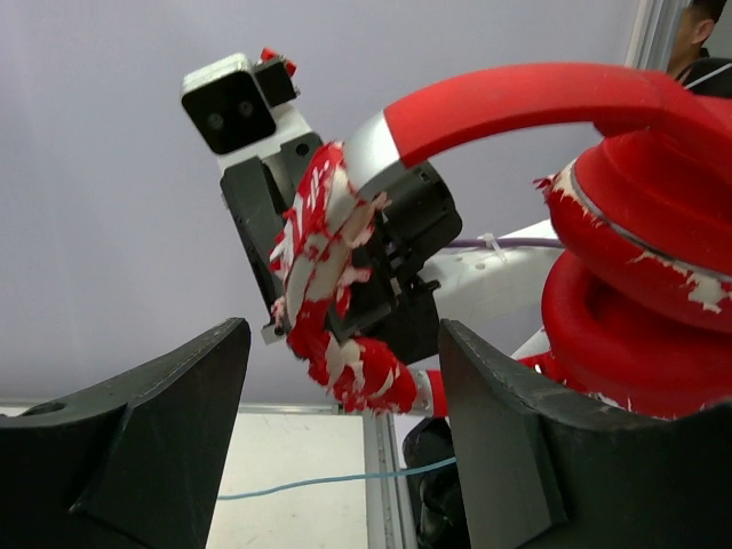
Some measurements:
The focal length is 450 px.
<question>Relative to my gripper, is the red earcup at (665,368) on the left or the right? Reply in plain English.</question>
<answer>Right, that's it.</answer>
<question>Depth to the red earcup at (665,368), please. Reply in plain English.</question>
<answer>The camera is 14.7 centimeters from the red earcup at (665,368).</answer>
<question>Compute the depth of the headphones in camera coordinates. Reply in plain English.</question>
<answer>Looks like 13.0 centimeters.</answer>
